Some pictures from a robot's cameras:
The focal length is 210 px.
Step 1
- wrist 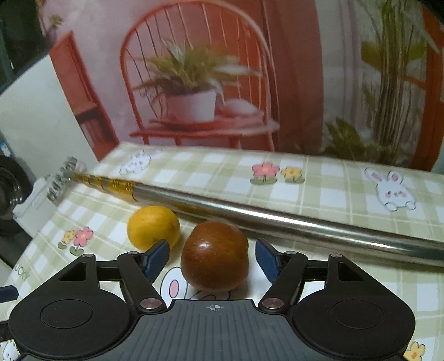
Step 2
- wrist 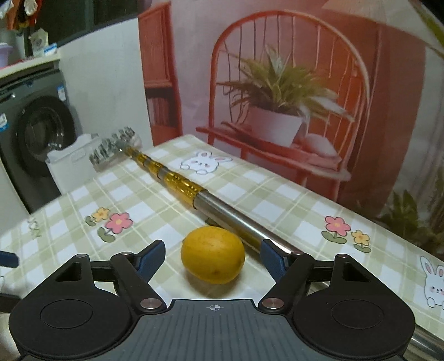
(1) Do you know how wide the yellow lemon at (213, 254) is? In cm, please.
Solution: 6.0
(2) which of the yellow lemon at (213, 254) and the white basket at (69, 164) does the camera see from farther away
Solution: white basket
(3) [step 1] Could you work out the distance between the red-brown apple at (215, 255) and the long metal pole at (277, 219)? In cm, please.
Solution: 8.2
